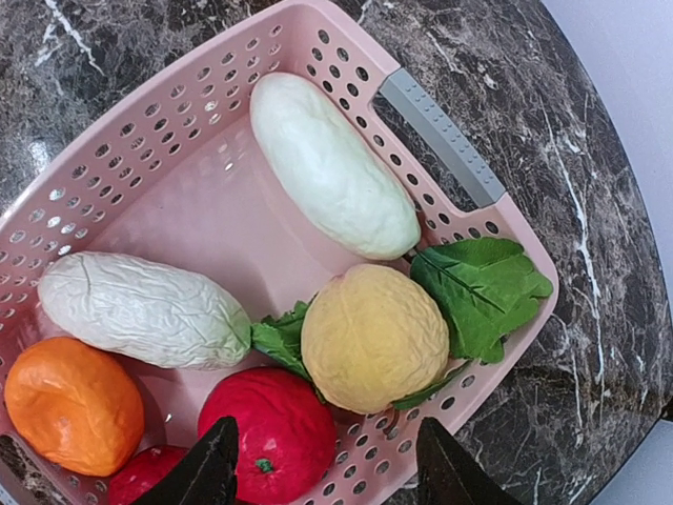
- In image terms, which way, right or left, should the gripper shift to go from the grey handle over to the orange at (72, 405)?
= left
- Turned a quarter turn counterclockwise, would the grey handle sit above the orange at (72, 405) in the picture?
= yes
